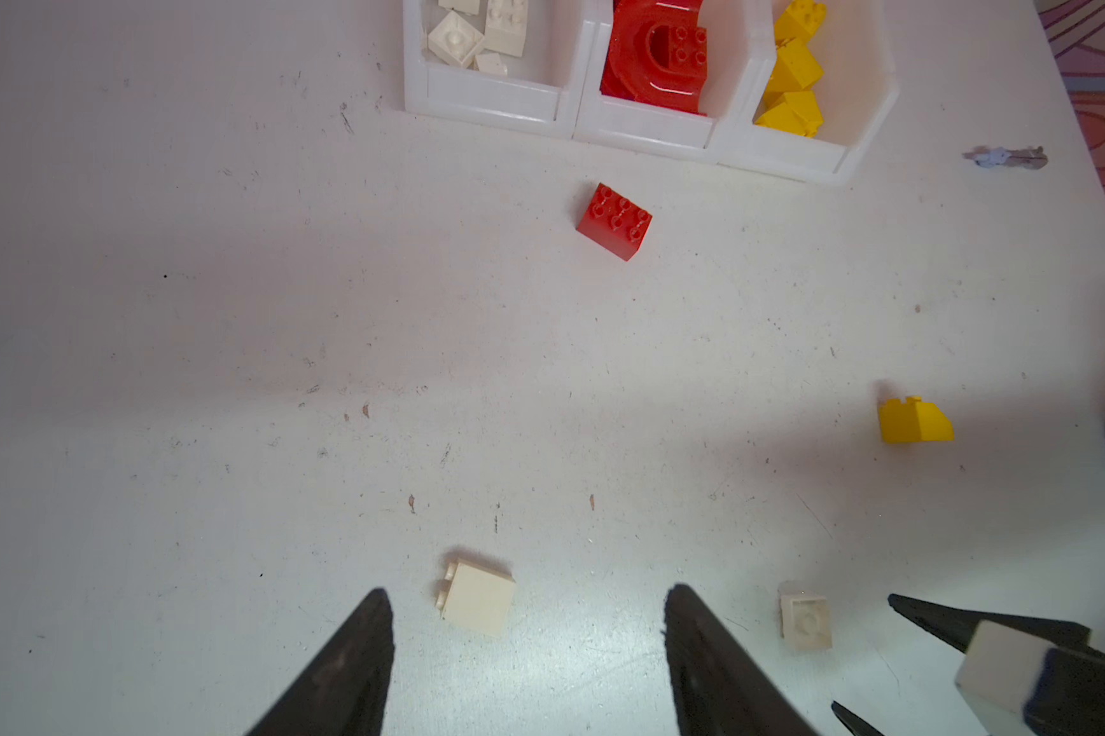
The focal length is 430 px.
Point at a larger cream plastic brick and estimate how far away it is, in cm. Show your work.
Location: (478, 597)
Opposite edges: (440, 585), (510, 608)
Span in the image = √((510 − 440)² + (608 − 585)²) = 74 px
True span ≈ 4.5 cm
Distance from the camera = focal length × true span ÷ span in the image = 430 × 4.5 ÷ 74 = 26.1 cm
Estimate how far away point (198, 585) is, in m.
0.24
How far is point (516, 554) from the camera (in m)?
0.28
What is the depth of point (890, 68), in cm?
32.7
